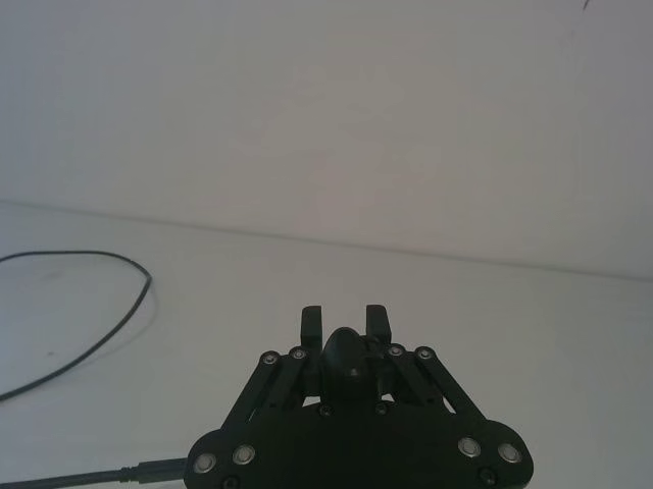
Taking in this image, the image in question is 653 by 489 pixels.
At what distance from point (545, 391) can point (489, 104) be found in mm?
324

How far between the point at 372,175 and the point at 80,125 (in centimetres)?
42.4

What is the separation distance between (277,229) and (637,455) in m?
0.466

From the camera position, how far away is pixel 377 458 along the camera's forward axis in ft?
0.319

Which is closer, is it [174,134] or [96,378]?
[96,378]

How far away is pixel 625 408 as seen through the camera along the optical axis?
0.326 metres

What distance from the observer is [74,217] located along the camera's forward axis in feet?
1.929

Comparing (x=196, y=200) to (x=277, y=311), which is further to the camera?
(x=196, y=200)

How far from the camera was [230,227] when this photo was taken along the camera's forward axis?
61.2cm

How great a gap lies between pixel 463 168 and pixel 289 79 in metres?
0.249

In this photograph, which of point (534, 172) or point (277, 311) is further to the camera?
point (534, 172)

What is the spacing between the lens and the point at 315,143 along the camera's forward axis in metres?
0.534

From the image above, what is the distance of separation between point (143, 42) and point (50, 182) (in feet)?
0.931

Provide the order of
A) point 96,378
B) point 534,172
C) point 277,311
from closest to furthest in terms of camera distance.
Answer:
point 96,378
point 277,311
point 534,172

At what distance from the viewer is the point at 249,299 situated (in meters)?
0.433

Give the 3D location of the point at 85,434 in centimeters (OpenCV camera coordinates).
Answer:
(-17.3, 13.5, 28.2)

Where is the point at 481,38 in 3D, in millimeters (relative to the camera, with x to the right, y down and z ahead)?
(170, -231, 444)

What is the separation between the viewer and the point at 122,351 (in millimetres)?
356

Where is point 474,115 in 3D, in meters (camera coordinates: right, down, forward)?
(0.177, -0.157, 0.483)

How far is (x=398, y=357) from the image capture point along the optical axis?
0.474ft

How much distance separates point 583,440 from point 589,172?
334 mm

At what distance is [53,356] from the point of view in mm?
343

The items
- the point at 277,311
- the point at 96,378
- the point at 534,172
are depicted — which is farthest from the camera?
the point at 534,172
